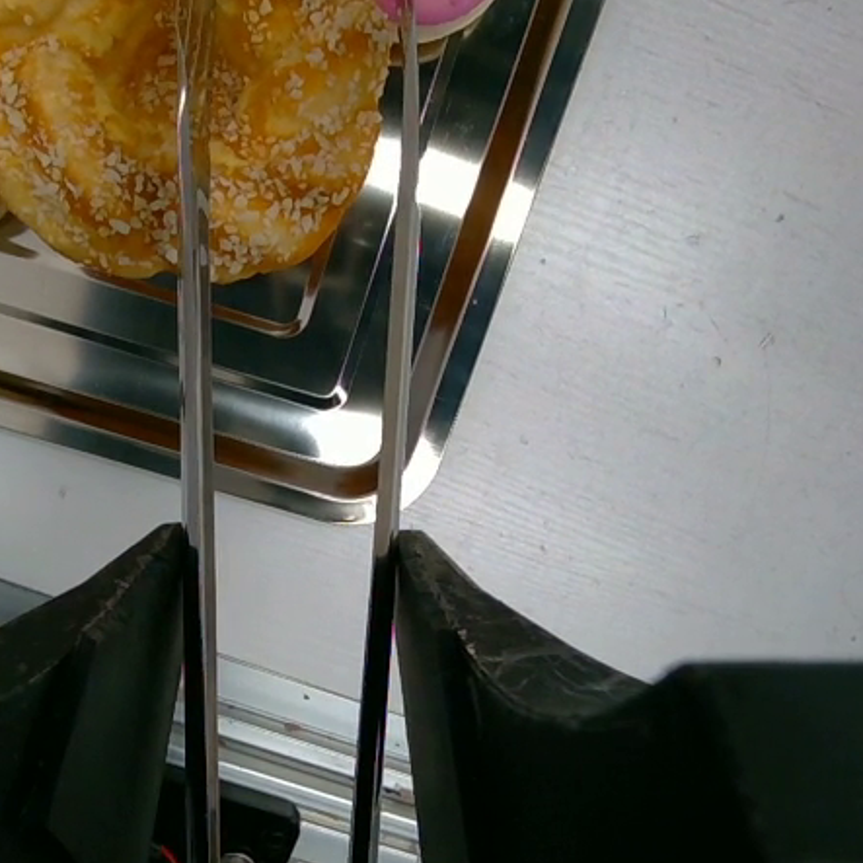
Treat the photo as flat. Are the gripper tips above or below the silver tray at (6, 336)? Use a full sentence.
The gripper tips appear below the silver tray at (6, 336) in the photo.
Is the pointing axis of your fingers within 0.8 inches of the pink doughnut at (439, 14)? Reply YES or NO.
NO
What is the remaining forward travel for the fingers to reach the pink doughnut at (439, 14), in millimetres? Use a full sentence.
Depth-wise, along the approach, the pink doughnut at (439, 14) lies in front of the fingers by 178 millimetres.
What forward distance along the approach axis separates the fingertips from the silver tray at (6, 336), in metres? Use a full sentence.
Along where the gripper points, the separation between its tips and the silver tray at (6, 336) is 0.14 metres.
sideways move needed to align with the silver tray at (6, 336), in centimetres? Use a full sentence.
The left/right gap between the gripper fingers and the silver tray at (6, 336) measures 12 centimetres to the left.
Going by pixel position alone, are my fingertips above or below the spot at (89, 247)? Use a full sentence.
In the picture, the fingertips are below the spot at (89, 247).
